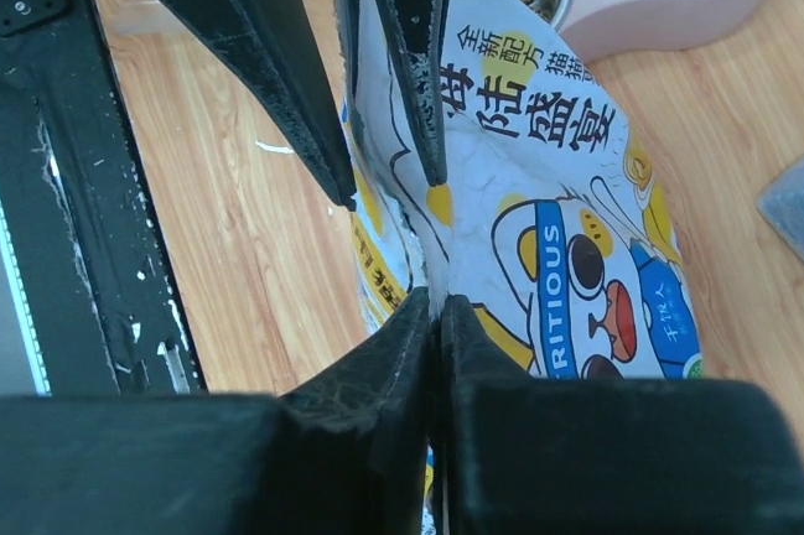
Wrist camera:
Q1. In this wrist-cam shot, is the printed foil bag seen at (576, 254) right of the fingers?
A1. Yes

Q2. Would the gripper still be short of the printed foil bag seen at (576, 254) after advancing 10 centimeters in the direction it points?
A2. No

